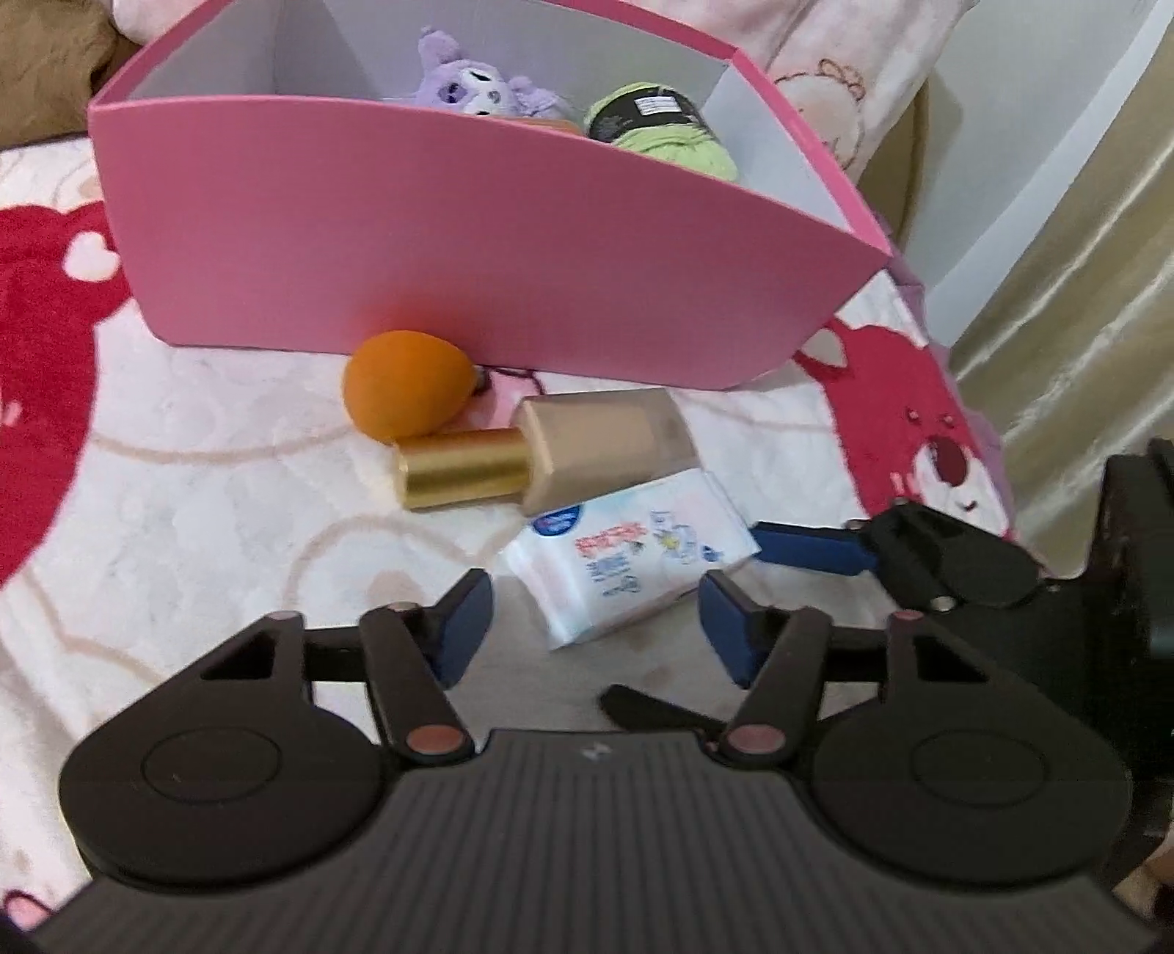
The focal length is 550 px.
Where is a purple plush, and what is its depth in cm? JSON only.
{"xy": [458, 84], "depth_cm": 24.0}
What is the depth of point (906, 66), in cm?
29.7
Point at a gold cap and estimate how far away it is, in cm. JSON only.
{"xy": [462, 465], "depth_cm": 17.6}
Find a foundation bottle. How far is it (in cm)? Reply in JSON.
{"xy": [569, 448], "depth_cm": 18.5}
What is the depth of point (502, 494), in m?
0.187
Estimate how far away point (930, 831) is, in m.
0.040
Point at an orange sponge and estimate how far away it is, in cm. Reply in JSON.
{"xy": [405, 382], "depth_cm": 17.0}
